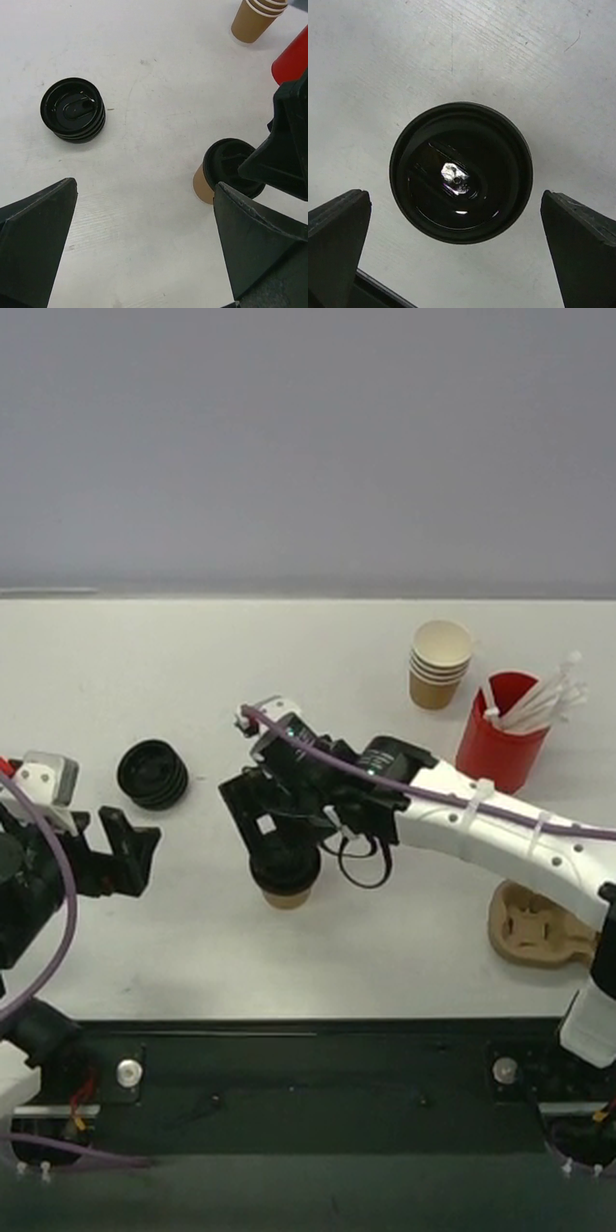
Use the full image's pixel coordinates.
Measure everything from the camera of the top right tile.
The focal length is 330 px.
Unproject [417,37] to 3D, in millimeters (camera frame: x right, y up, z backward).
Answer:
(-38, 99, -272)

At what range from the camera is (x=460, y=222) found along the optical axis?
0.640 feet

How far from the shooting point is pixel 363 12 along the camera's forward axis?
271 mm

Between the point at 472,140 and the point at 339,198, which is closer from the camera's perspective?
the point at 339,198

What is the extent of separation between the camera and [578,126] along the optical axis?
0.909 feet

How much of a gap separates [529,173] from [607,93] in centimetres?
12.8

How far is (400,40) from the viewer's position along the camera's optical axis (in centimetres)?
27.4

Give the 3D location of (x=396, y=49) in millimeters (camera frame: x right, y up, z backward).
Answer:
(-56, 90, -276)

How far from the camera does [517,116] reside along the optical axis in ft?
0.918

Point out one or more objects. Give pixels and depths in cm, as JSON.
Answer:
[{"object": "lid", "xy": [462, 172], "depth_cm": 18.6}]

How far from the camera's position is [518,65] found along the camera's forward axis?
27.0 centimetres

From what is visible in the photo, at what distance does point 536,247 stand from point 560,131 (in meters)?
0.110

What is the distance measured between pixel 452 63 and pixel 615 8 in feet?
0.449

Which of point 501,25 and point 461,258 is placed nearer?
point 501,25

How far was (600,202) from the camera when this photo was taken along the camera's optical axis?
291mm

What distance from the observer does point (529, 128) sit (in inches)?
11.08

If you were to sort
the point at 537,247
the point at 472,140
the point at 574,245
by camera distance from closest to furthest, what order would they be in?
1. the point at 574,245
2. the point at 472,140
3. the point at 537,247

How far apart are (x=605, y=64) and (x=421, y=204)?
0.188 metres
